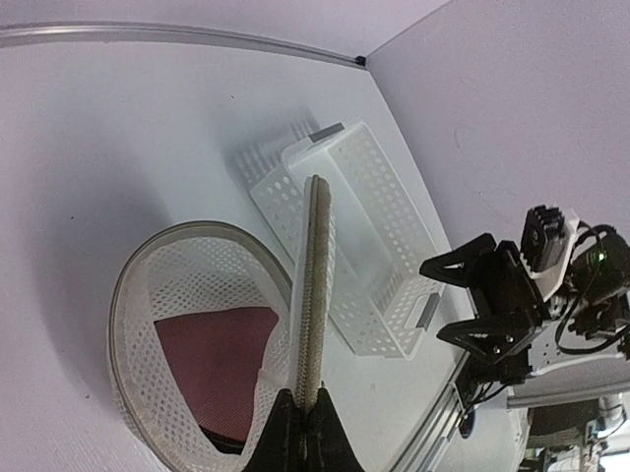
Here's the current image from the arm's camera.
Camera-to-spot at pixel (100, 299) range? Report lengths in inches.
10.0 inches from the camera.

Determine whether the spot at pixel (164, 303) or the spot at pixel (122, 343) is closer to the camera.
The spot at pixel (122, 343).

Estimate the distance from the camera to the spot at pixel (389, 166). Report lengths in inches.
I'd estimate 19.4 inches.

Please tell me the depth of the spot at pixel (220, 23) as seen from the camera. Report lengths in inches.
18.4 inches.

